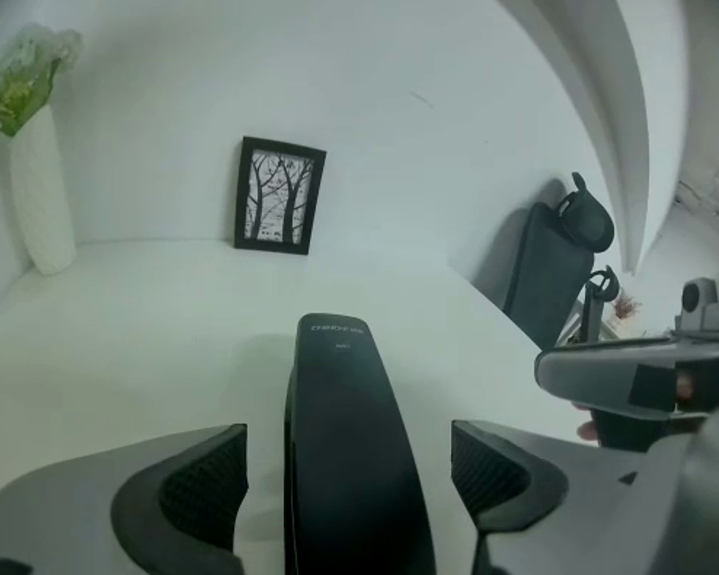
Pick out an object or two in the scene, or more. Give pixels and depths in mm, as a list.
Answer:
- telephone (339,385): 106 mm

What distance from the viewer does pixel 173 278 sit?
207mm

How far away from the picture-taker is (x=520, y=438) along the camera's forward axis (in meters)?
0.067

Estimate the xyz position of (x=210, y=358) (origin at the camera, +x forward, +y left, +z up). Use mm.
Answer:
(149, 120, -54)

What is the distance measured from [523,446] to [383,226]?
38.5 centimetres

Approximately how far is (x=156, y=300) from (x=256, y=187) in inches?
7.45

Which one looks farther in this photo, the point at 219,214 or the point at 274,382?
the point at 219,214

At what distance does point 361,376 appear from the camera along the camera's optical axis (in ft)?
0.368

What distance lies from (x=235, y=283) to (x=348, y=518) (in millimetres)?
246

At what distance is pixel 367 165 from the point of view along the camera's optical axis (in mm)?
331

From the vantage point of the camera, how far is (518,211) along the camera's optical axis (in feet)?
1.722

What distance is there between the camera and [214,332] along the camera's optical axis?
0.563 feet

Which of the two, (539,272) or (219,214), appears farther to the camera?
(539,272)

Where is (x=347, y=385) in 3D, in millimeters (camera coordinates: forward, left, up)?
(107, 6, -51)

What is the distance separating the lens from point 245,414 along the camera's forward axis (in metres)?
0.123

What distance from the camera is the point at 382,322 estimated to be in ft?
0.845

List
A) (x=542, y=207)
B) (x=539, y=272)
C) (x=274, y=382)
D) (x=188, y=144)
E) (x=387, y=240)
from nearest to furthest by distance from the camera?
1. (x=274, y=382)
2. (x=188, y=144)
3. (x=387, y=240)
4. (x=542, y=207)
5. (x=539, y=272)

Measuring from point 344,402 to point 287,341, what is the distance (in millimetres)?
110
